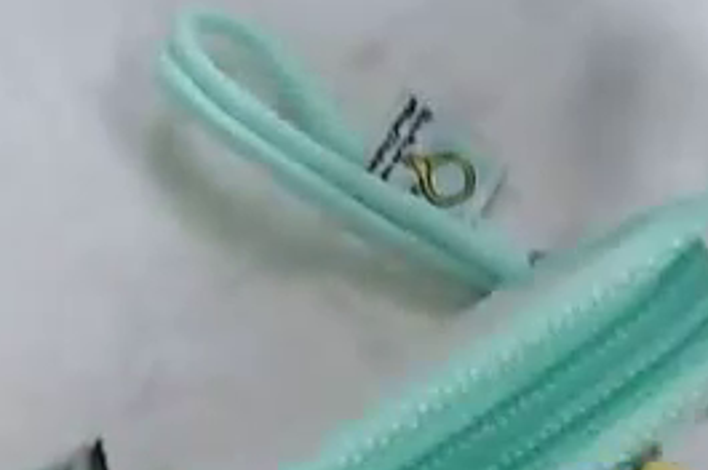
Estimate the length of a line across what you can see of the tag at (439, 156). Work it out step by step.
Physical span ≈ 2.9 cm
Opposite edges: (384, 129), (499, 186)
Apparent span = √((499 - 384)² + (186 - 129)²) = 128 px
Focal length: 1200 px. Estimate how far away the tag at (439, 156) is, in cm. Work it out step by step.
Distance from the camera = focal length · physical span / apparent span = 1200 · 2.9 / 128 = 27.2 cm
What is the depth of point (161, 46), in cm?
28.5
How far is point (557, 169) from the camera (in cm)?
27.1
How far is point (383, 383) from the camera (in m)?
0.26
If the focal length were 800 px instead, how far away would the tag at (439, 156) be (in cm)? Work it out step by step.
Distance from the camera = focal length · physical span / apparent span = 800 · 2.9 / 128 = 18.1 cm
